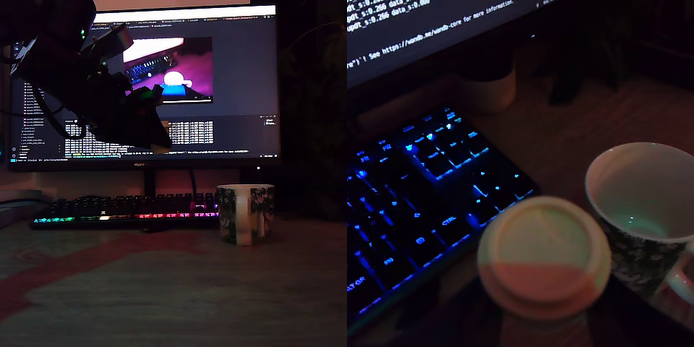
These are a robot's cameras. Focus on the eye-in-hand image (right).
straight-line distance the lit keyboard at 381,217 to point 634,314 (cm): 24.6
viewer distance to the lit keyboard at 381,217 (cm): 29.7
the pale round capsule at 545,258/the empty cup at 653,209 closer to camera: pale round capsule
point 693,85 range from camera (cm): 46.0
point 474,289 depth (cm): 10.6
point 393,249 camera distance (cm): 27.9
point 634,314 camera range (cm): 8.9
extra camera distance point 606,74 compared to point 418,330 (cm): 38.2
